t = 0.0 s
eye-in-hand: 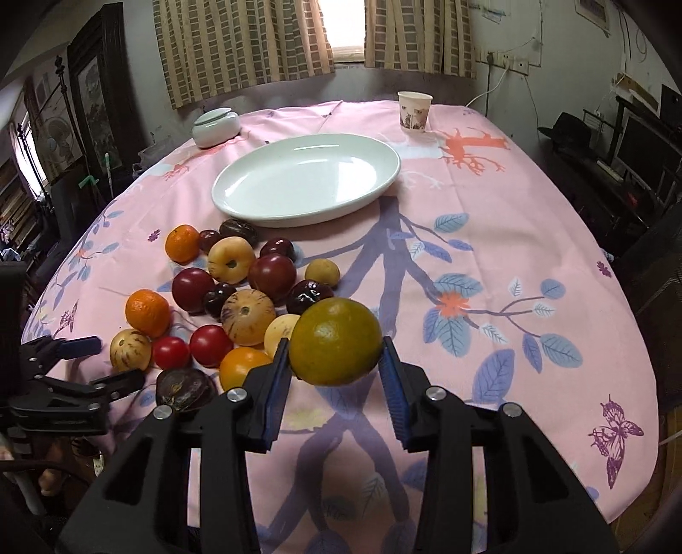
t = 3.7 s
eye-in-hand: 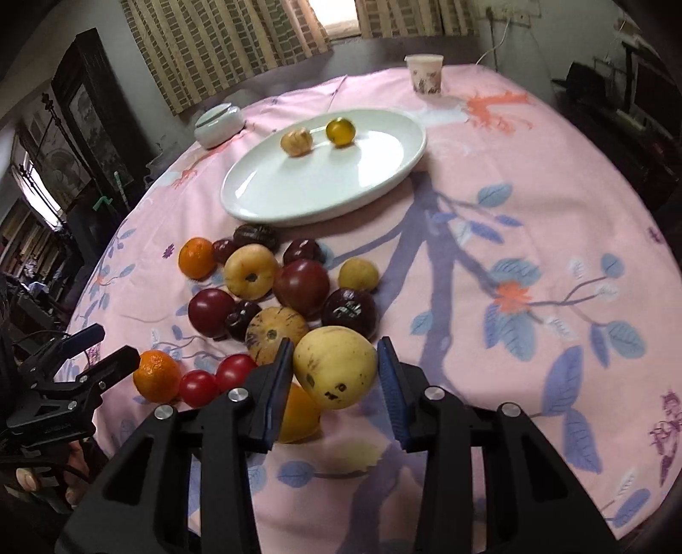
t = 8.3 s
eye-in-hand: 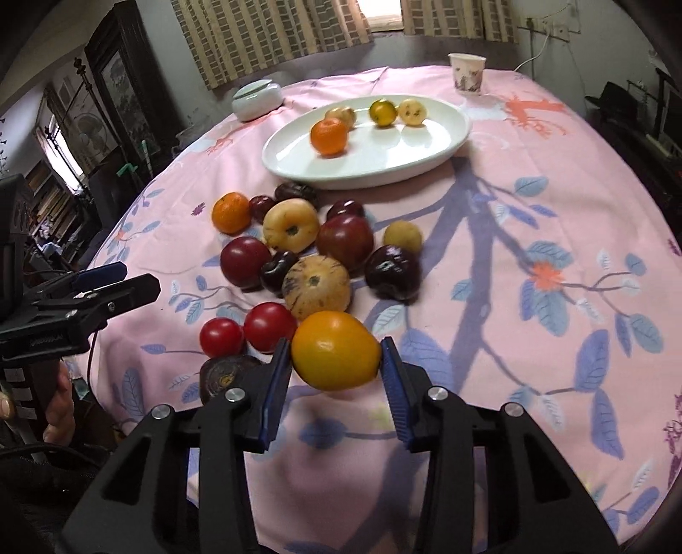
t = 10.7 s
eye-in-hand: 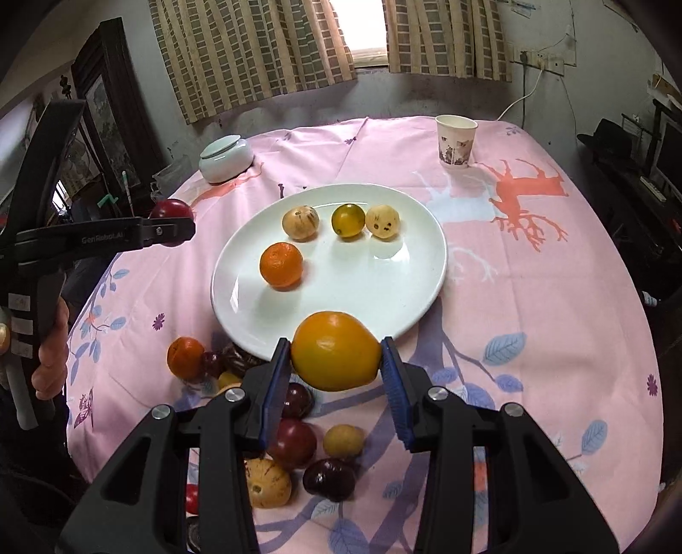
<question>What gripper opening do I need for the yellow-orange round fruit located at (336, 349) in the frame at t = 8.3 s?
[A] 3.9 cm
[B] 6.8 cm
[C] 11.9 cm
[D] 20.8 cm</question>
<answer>A</answer>
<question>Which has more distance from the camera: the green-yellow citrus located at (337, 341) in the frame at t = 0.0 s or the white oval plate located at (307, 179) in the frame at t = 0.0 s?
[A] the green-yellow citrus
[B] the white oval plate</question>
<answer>B</answer>
